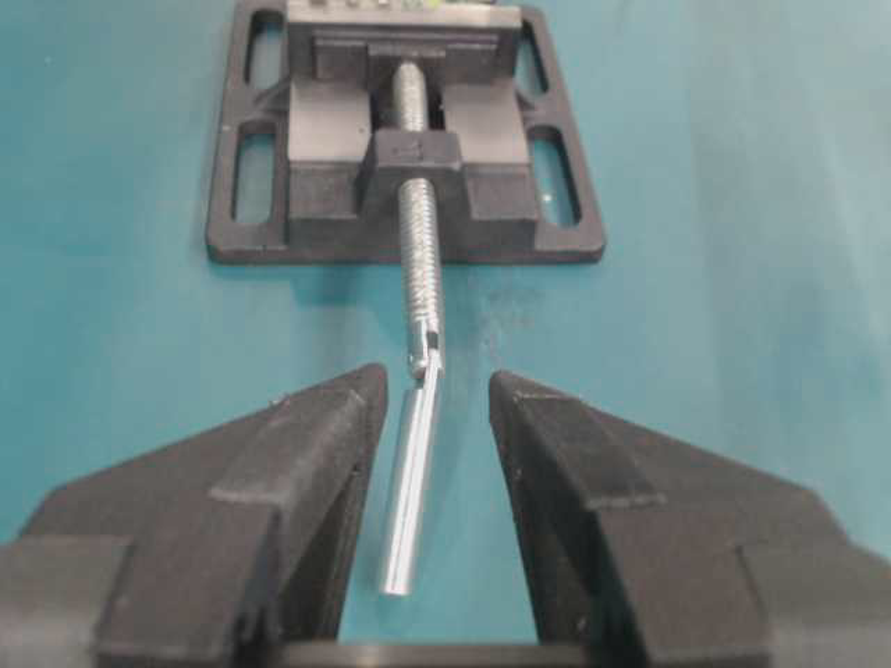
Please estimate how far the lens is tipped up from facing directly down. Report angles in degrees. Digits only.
40
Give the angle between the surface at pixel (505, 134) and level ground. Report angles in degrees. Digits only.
1
